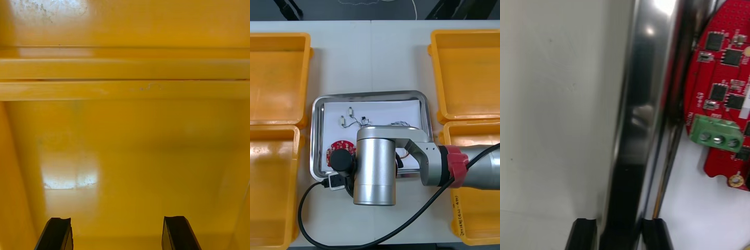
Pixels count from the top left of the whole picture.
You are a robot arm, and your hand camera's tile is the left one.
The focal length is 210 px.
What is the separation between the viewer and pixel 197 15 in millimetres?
195

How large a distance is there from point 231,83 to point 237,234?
10.37 inches

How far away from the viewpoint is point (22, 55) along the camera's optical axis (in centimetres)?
18.1

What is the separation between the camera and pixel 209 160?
25.9cm

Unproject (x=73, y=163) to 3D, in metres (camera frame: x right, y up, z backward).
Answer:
(-0.064, -0.047, -0.251)

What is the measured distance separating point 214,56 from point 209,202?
209 millimetres

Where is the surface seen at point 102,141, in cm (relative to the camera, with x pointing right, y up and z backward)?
(-2.6, -2.0, -24.2)

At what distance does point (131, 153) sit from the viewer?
0.820 ft

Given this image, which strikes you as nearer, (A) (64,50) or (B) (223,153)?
(A) (64,50)

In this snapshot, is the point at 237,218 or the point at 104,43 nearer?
the point at 104,43

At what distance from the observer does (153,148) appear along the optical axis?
0.248m

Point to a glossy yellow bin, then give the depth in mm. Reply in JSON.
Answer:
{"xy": [125, 138], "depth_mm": 241}

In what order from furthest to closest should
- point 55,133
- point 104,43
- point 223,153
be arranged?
point 223,153 → point 55,133 → point 104,43

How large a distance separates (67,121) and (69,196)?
0.356 feet

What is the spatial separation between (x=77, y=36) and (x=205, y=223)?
30.3 cm

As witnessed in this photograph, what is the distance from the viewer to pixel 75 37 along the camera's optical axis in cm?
19.7

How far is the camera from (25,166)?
0.251 m

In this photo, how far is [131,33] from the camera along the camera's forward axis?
198 mm
